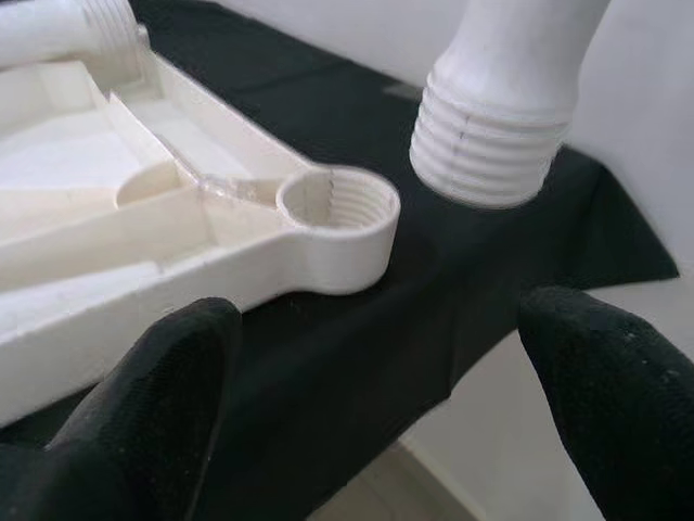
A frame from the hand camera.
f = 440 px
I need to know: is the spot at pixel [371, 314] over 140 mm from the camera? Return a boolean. True
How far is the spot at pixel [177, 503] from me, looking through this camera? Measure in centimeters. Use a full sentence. The distance from the camera to the spot at pixel [177, 503] is 6.7 cm.
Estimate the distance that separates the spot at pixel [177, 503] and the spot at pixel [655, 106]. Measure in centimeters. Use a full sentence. The spot at pixel [177, 503] and the spot at pixel [655, 106] sit about 35.7 cm from each other.
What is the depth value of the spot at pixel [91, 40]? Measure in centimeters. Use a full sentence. The camera is separated from the spot at pixel [91, 40] by 32.9 cm.
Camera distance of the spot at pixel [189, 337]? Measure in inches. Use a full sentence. From where the picture was taken, the spot at pixel [189, 337] is about 3.1 in away.
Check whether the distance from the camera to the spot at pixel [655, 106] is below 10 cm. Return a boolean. False
